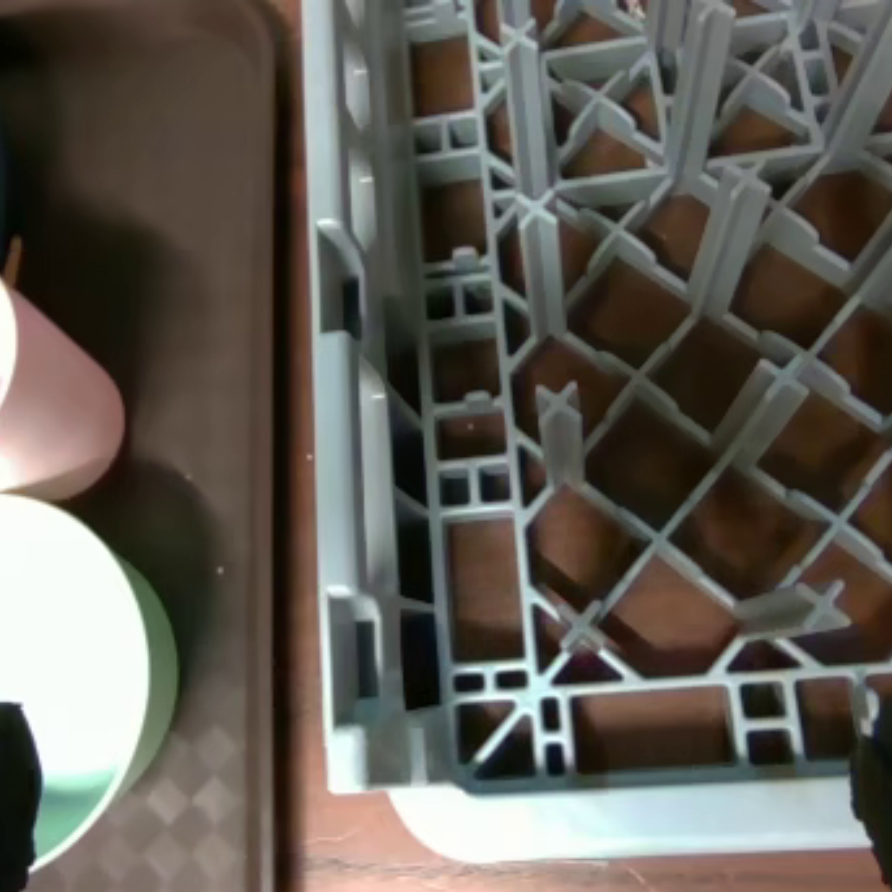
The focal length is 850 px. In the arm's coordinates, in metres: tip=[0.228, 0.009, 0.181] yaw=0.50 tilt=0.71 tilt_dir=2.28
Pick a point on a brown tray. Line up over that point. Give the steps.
Brown tray: pixel (126, 81)
Spot straight below the gripper: (536, 721)
Gap right in the image ≈ -0.170 m
Gap up in the image ≈ 0.262 m
Image right, in the arm's axes = (cos(yaw), sin(yaw)) = (cos(0.50), sin(0.50)) = (0.878, 0.479)
Image up, in the arm's axes = (-sin(yaw), cos(yaw)) = (-0.479, 0.878)
Move = gap right × image right + gap up × image up = -0.170 × (0.878, 0.479) + 0.262 × (-0.479, 0.878) = (-0.275, 0.149) m
Target = tip + move = (0.228, 0.009) + (-0.275, 0.149) = (-0.047, 0.158) m
Length of the move = √((-0.275)² + 0.149²) = 0.313 m
Lined up already (within 0.02 m)? 0.313 ≥ 0.02, so no
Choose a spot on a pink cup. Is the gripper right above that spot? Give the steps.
Pink cup: pixel (11, 406)
Spot straight below the gripper: (536, 721)
Gap right in the image ≈ -0.145 m
Gap up in the image ≈ 0.087 m
Image right, in the arm's axes = (cos(yaw), sin(yaw)) = (cos(0.50), sin(0.50)) = (0.878, 0.479)
Image up, in the arm's axes = (-sin(yaw), cos(yaw)) = (-0.479, 0.878)
Move = gap right × image right + gap up × image up = -0.145 × (0.878, 0.479) + 0.087 × (-0.479, 0.878) = (-0.169, 0.007) m
Target = tip + move = (0.228, 0.009) + (-0.169, 0.007) = (0.059, 0.016) m
Length of the move = √((-0.169)² + 0.007²) = 0.169 m
Lined up (within 0.02 m)? 0.169 ≥ 0.02, so no
